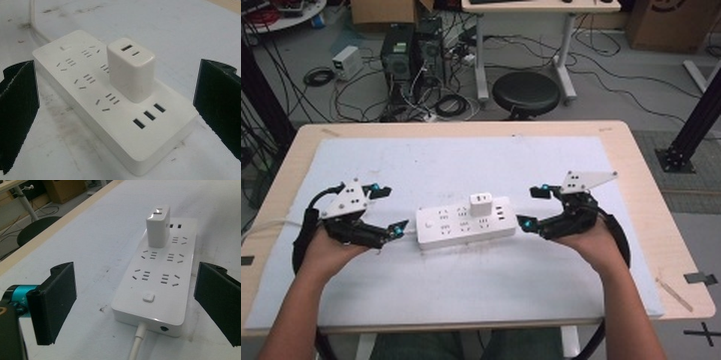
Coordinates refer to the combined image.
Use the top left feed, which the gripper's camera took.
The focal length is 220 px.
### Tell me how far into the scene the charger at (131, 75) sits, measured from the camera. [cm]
20.0 cm or so.

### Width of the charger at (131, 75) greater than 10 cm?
no

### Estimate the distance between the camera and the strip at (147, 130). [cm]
The camera is 19.5 cm from the strip at (147, 130).

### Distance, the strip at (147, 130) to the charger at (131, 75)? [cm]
Just about 5.3 cm.

